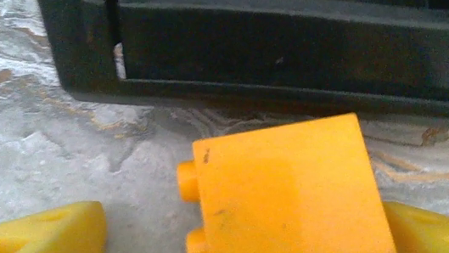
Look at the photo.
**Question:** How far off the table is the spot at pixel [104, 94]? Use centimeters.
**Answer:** ~2.9 cm.

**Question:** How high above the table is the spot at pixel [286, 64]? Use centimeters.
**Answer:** ~3.6 cm.

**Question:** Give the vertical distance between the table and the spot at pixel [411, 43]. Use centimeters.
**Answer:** ~4.2 cm.

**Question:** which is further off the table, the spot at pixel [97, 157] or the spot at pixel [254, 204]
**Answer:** The spot at pixel [254, 204].

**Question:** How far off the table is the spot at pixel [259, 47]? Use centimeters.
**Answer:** ~3.9 cm.

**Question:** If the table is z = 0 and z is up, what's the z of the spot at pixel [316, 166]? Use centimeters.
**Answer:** ~3.2 cm.

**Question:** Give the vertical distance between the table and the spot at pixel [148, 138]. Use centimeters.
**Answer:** ~0.0 cm.

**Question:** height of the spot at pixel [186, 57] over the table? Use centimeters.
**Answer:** ~3.6 cm.

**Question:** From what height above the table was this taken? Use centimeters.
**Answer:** ~10.5 cm.

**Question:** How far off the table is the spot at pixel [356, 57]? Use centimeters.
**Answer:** ~3.8 cm.

